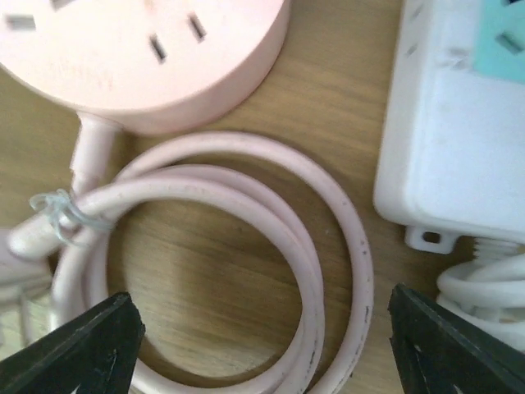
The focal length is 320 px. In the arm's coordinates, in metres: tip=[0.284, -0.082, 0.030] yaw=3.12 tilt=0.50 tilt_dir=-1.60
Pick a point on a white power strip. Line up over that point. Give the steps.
White power strip: pixel (451, 180)
Spot straight below the gripper: (265, 290)
Offset right in the image ≈ 0.051 m
Offset up in the image ≈ 0.036 m
Image right, in the arm's axes = (cos(yaw), sin(yaw)) = (cos(3.12), sin(3.12)) = (-1.000, 0.022)
Image up, in the arm's axes = (-sin(yaw), cos(yaw)) = (-0.022, -1.000)
Move = offset right * image right + offset up * image up = 0.051 * (-1.000, 0.022) + 0.036 * (-0.022, -1.000) = (-0.052, -0.035) m
New position = tip + move = (0.284, -0.082) + (-0.052, -0.035) = (0.232, -0.117) m
Distance to move = sqrt((-0.052)^2 + (-0.035)^2) = 0.063 m
Lined up already (within 0.02 m)? 0.063 >= 0.02, so no
